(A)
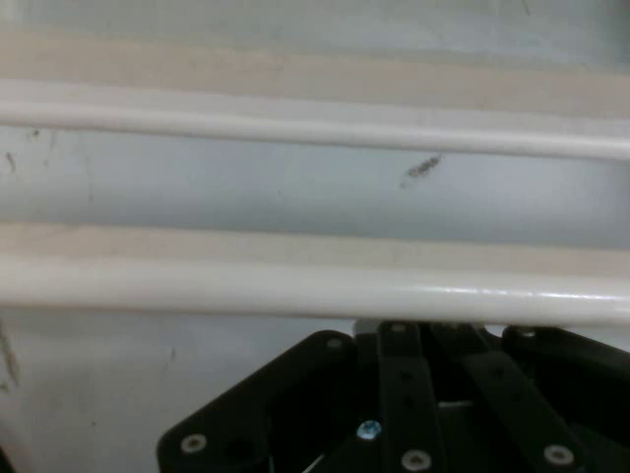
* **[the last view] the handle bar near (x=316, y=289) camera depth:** 136 millimetres.
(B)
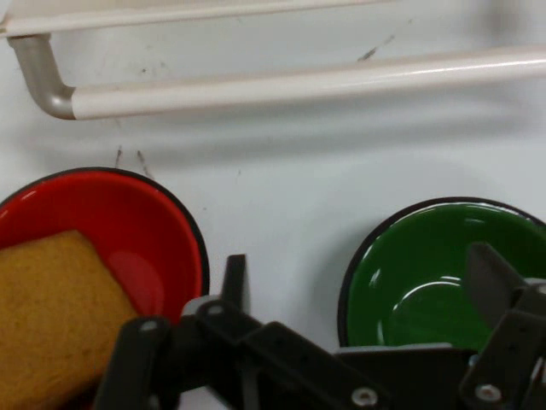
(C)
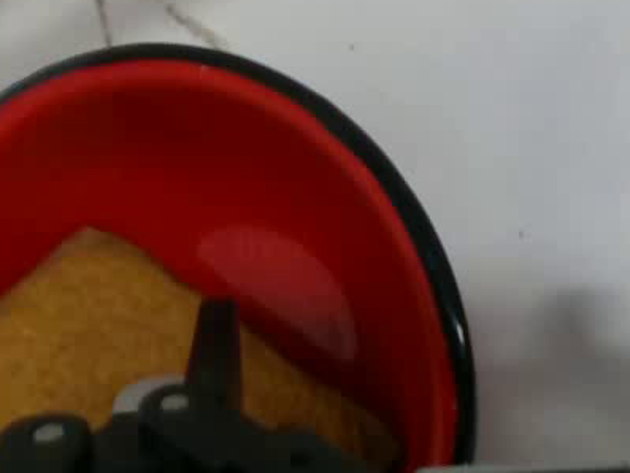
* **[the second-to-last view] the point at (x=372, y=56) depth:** 409 millimetres.
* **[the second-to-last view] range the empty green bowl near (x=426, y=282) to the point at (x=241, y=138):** 166 millimetres.
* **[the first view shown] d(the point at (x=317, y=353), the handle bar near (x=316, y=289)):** 14 millimetres.
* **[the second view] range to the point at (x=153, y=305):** 336 millimetres.
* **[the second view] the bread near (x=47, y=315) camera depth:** 300 millimetres.
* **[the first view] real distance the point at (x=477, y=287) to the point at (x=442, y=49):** 182 millimetres.
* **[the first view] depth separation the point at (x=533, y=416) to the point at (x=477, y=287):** 41 millimetres.
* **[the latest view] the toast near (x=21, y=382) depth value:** 237 millimetres.
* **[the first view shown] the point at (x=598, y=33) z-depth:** 299 millimetres.
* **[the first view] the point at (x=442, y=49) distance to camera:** 292 millimetres.
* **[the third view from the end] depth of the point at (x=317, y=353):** 135 millimetres.
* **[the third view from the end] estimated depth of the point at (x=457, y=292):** 144 millimetres.
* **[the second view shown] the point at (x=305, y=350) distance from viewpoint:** 109 millimetres.
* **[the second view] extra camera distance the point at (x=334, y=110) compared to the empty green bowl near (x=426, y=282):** 62 millimetres.
